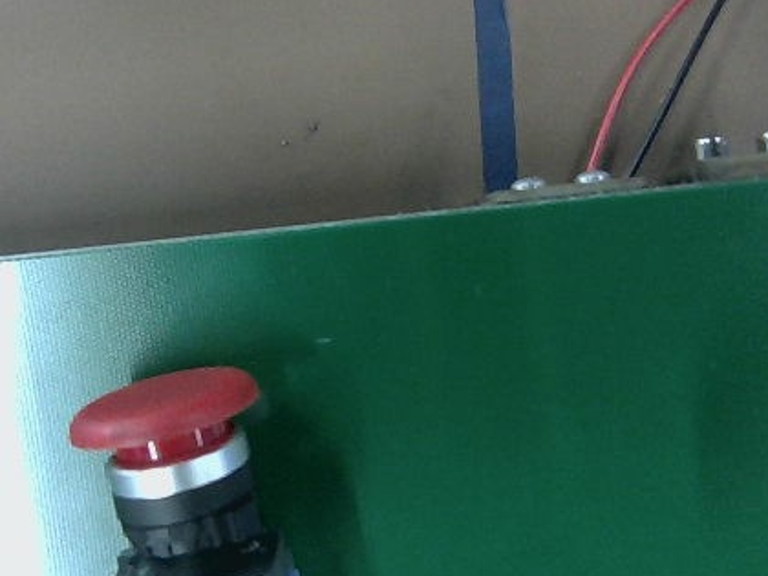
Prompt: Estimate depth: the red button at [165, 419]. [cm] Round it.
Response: About 17 cm.

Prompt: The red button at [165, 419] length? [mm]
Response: About 39 mm.

